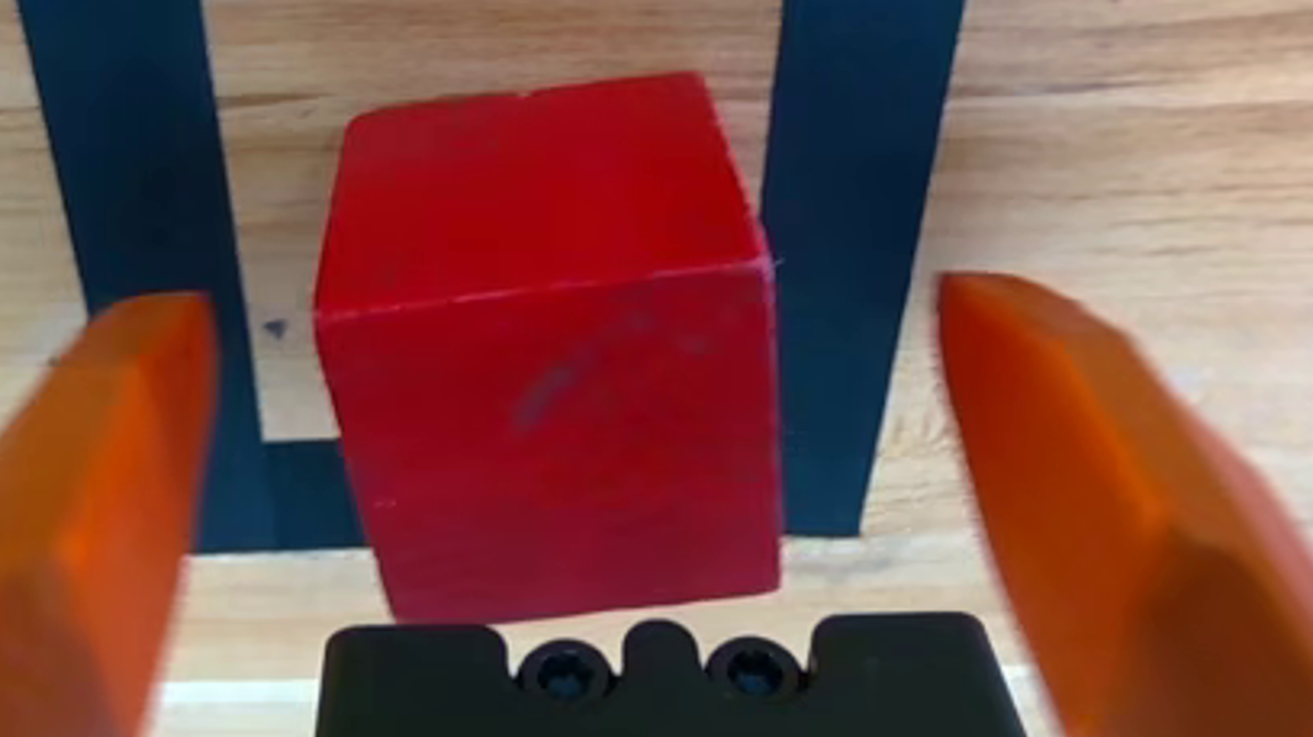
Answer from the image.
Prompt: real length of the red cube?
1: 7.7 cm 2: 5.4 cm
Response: 2

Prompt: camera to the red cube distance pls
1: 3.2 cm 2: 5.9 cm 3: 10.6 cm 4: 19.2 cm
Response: 3

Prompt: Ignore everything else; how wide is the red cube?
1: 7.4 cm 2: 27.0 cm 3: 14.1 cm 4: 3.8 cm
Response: 4

